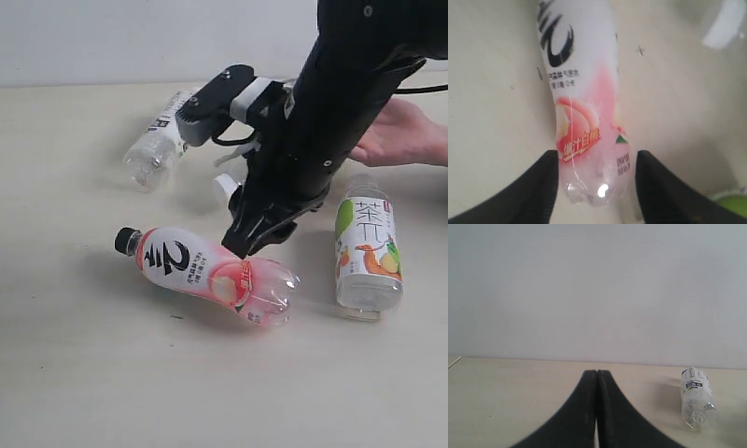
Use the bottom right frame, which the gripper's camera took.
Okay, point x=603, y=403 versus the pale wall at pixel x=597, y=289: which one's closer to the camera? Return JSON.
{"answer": "point x=603, y=403"}
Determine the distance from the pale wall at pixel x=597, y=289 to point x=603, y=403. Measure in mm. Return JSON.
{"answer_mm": 547}
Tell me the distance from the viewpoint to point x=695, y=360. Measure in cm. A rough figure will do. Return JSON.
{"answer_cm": 70}
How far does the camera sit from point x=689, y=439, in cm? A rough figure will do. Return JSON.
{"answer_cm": 43}
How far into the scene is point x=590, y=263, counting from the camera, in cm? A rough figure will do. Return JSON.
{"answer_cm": 59}
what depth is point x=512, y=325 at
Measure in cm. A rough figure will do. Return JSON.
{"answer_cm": 67}
